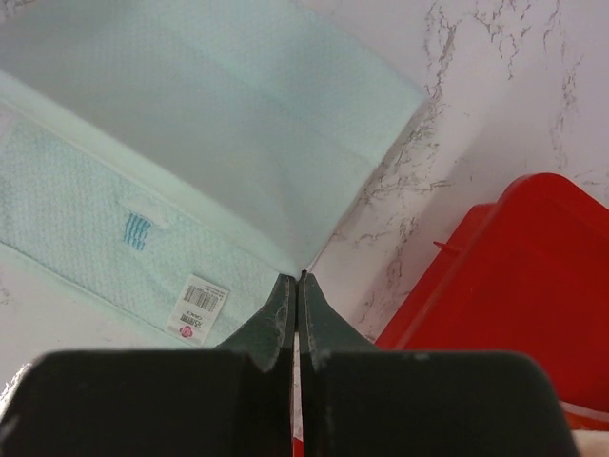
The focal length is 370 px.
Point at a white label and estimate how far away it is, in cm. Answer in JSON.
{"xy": [197, 305], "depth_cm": 27.0}
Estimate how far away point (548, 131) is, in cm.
27.1
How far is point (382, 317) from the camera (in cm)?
27.6
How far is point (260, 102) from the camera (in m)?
0.245
